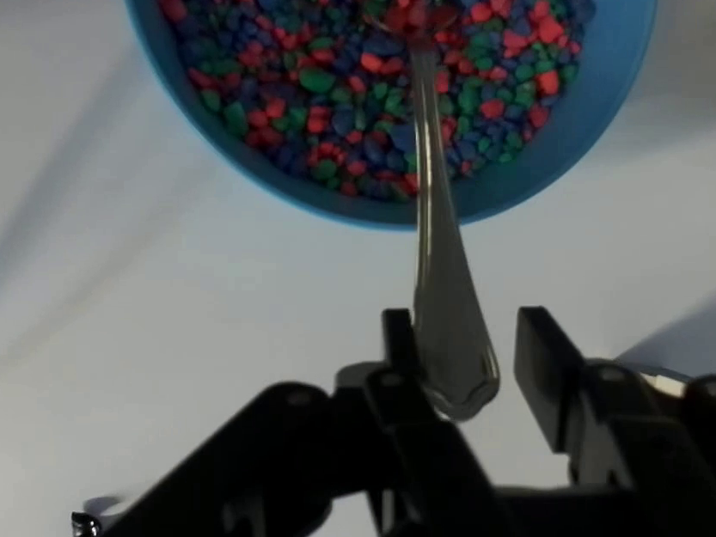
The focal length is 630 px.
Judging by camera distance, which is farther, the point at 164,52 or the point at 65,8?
the point at 65,8

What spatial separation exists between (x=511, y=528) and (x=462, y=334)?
0.09 metres

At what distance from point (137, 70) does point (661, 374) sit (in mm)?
261

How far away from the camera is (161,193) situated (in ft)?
0.83

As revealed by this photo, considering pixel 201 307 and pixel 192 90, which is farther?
pixel 201 307

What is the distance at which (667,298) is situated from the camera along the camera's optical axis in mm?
298

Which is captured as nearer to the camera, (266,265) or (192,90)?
(192,90)

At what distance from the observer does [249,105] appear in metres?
0.21

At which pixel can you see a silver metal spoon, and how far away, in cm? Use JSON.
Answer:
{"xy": [437, 210], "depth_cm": 17.4}

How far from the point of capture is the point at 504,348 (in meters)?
0.29

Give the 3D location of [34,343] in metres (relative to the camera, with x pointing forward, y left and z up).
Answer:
(0.249, 0.128, -0.030)

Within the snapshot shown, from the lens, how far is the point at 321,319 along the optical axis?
269 millimetres

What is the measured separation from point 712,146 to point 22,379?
1.042ft

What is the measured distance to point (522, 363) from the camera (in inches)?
6.63

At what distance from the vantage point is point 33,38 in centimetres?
23.9

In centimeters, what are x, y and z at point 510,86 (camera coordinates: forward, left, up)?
(23.2, -5.6, 6.7)

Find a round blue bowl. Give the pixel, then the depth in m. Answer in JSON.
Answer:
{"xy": [622, 30], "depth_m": 0.221}

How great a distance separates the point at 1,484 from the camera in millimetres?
251

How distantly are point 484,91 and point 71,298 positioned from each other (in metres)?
0.18
